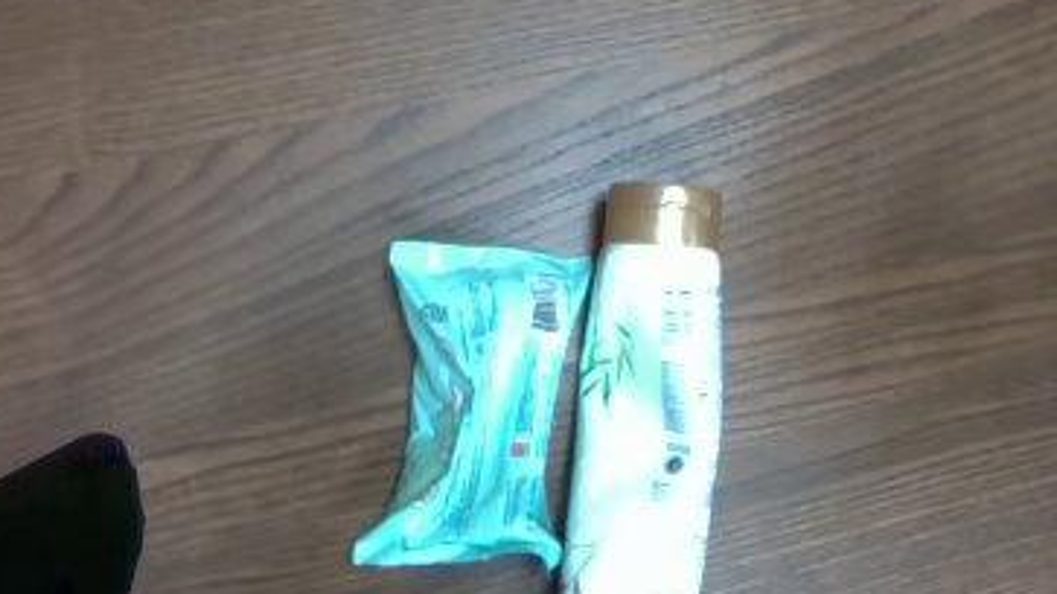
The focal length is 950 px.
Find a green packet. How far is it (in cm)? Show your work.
Pixel: (487, 298)
Endpoints: (456, 559), (489, 249)
Apparent size = sqrt((489 - 456)**2 + (559 - 249)**2) = 312 px
Physical size ~ 12.0 cm
Depth = focal length * physical size / apparent size = 950 * 12.0 / 312 = 36.5 cm
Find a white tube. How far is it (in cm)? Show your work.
Pixel: (650, 345)
Endpoints: (578, 428), (717, 442)
Apparent size = sqrt((717 - 578)**2 + (442 - 428)**2) = 140 px
Physical size ~ 5.5 cm
Depth = focal length * physical size / apparent size = 950 * 5.5 / 140 = 37.3 cm
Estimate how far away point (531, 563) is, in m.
0.39
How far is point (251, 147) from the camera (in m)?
0.41
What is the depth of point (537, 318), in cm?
38.2
